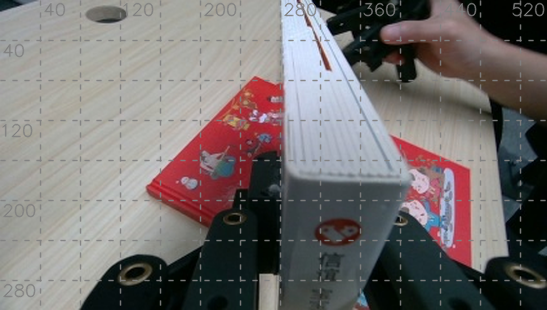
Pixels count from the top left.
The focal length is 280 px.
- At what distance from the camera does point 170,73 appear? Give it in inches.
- ~12.6 in
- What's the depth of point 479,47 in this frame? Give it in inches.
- ~11.3 in
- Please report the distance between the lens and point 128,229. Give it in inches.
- ~7.8 in
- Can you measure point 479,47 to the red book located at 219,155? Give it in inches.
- ~11.2 in
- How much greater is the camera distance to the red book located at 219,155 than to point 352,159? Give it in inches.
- ~7.4 in
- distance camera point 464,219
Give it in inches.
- ~9.3 in
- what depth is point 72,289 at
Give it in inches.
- ~6.6 in
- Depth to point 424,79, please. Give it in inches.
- ~15.5 in
